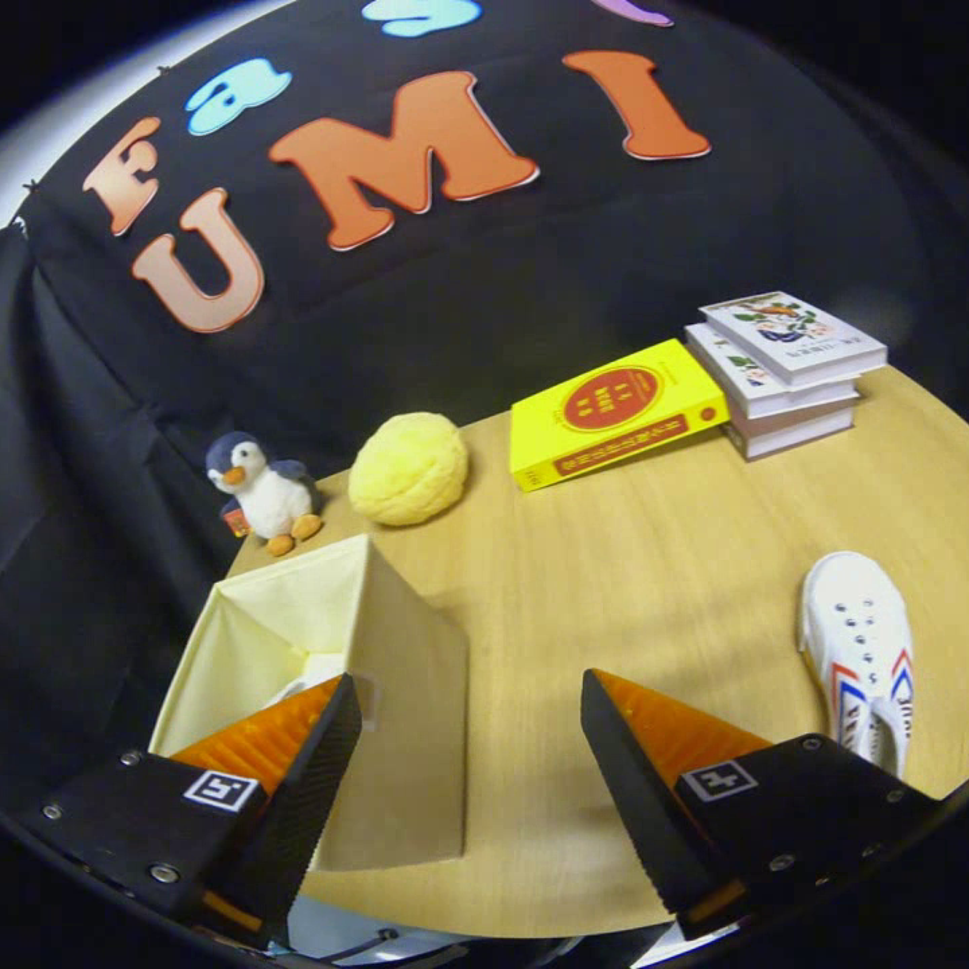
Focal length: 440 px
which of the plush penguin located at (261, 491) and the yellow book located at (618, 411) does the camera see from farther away plush penguin
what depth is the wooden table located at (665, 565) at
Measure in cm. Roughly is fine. 36
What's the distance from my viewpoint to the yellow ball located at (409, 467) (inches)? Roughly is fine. 20
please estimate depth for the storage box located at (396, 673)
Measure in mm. 260
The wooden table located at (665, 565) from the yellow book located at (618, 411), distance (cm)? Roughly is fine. 22
